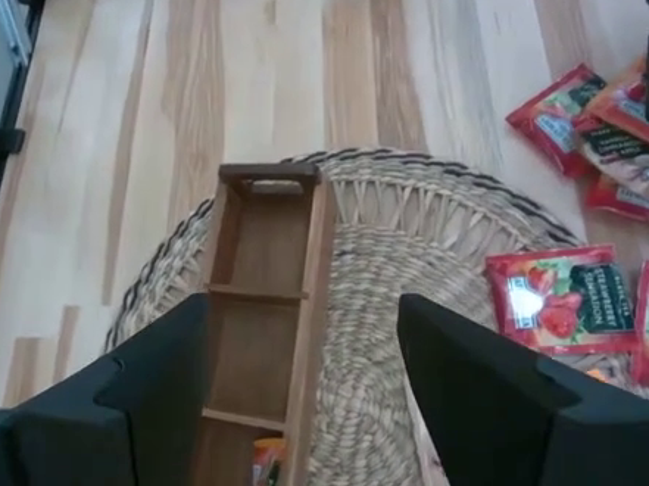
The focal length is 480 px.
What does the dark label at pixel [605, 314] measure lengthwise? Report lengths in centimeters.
4.1
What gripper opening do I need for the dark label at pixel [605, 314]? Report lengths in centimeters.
2.8
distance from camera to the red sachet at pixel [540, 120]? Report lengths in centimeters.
34.9
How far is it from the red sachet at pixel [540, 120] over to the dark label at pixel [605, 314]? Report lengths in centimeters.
14.5
